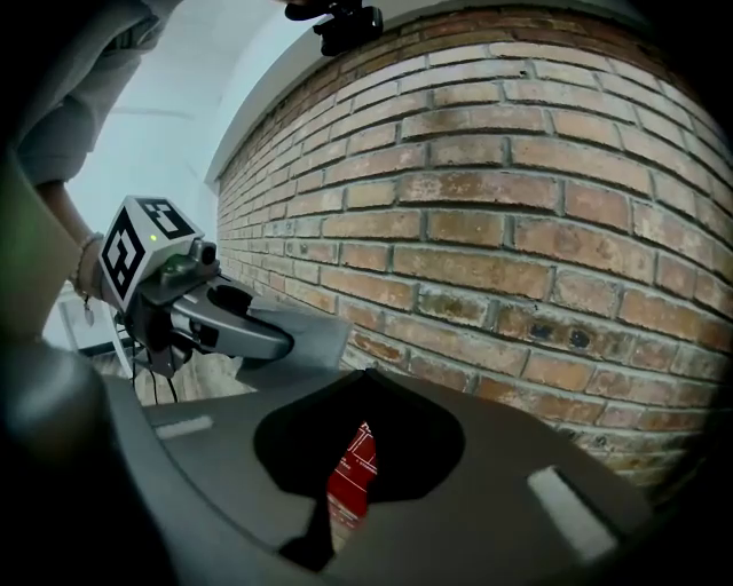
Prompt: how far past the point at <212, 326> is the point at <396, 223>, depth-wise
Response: Approximately 176 mm.

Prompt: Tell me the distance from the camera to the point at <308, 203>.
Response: Roughly 408 mm from the viewpoint.

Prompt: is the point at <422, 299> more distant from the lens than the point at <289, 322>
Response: yes

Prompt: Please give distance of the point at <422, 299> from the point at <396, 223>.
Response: About 133 mm, straight-line.

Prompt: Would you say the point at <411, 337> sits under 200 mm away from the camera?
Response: no

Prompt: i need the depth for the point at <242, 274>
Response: Looks like 812 mm.

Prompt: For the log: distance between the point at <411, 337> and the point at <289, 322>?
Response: Somewhere around 216 mm.

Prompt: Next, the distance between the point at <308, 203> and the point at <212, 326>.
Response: About 395 mm apart.

